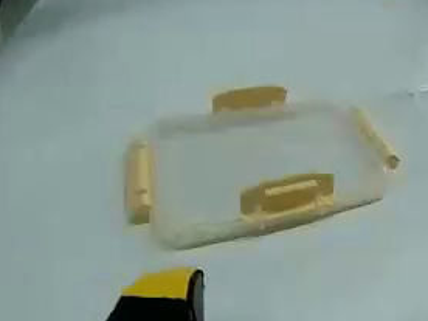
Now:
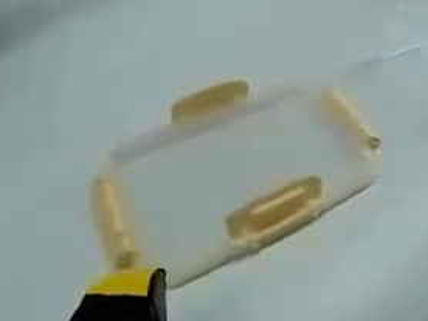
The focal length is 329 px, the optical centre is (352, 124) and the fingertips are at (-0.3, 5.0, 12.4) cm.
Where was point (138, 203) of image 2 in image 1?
[166, 171]
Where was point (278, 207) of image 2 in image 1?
[290, 193]
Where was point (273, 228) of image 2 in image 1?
[283, 214]
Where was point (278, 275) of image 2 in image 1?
[279, 257]
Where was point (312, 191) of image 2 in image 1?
[324, 186]
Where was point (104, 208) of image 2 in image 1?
[133, 168]
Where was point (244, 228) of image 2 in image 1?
[256, 207]
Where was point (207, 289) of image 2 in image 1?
[211, 255]
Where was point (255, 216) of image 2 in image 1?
[267, 196]
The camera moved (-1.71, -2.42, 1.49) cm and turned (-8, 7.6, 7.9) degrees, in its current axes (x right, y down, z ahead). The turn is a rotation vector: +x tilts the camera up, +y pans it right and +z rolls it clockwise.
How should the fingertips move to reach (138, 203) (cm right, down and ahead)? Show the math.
Match in image 1: (166, 171)
Lens distortion: too large to triangulate
Depth ≈ 17.5 cm
Right of the camera ≈ -13.7 cm
Down from the camera ≈ 5.1 cm
From the fingertips = (right, down, depth) - fingertips = (-13.7, 5.1, 17.5) - (-0.3, 5.0, 12.4) = (-13.4, 0.1, 5.1) cm
Between the fingers? no
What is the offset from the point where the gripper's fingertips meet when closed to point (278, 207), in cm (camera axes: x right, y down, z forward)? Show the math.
Match in image 1: (290, 193)
Lens distortion: small
Corrected for the turn = (290, 193) rotated by (8, -7.6, -7.9) degrees = (252, 159)
Parallax in y = 159 - 207 = -48 px
Pixels from centre = 159 - 124 = 35 px
Depth = (focal length * move down - pixels from centre * move ahead) / parallax = (329 * (-2.42) - 35 * 1.49) / (-48) = (-796.18 - 52.15) / (-48) = -848.33 / (-48) = 17.7 cm
Right of the camera ≈ -4.2 cm
Down from the camera ≈ 4.6 cm
From the fingertips = (right, down, depth) - fingertips = (-4.2, 4.6, 17.7) - (-0.3, 5.0, 12.4) = (-3.9, -0.4, 5.3) cm
Between the fingers? no
